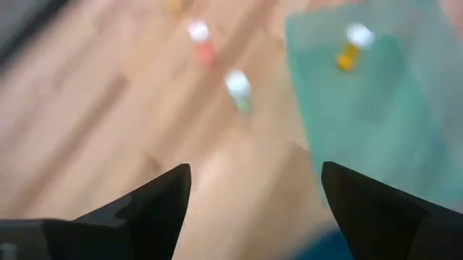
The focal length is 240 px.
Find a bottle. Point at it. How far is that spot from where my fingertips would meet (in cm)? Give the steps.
Where the fingertips would meet: at (255, 173), depth: about 11.0 cm
Bottle: at (360, 36), depth: about 28.6 cm
Ahead = object depth - fingertip depth = 28.6 - 11.0 = 17.6 cm
Right of the fingertips: about 14.6 cm
Down from the fingertips: about -13.7 cm
Distance = sqrt(ahead^2 + right^2 + down^2) = sqrt(17.6^2 + 14.6^2 + (-13.7)^2) = 26.7 cm
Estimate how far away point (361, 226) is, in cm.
7.7
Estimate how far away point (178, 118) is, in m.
0.346
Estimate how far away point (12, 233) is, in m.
0.036
